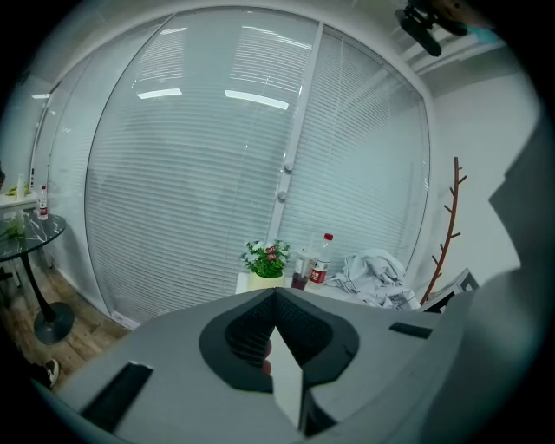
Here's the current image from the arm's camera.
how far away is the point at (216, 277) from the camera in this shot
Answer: 50.1 centimetres
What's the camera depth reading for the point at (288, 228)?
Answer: 51.4 centimetres
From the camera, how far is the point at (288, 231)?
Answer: 51.7 centimetres
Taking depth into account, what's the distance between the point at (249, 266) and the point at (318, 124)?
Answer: 60.4 centimetres
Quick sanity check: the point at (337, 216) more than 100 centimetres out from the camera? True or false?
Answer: False
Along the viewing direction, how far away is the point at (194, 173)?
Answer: 42.1 centimetres
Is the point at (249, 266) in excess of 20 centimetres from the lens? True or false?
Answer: True
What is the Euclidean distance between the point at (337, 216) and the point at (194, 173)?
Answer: 60.5 centimetres
